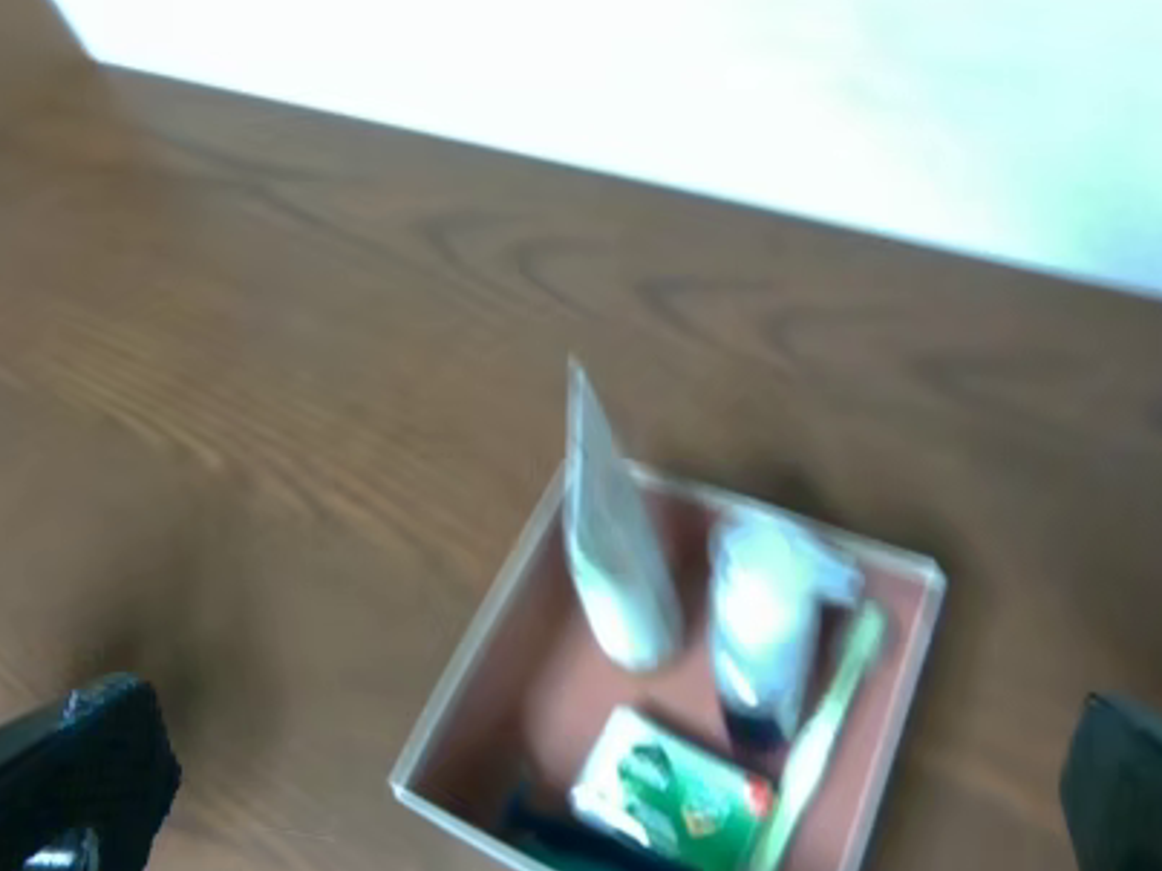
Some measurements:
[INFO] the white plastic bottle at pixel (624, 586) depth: 15.9 inches
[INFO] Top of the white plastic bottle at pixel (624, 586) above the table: 7.9 inches
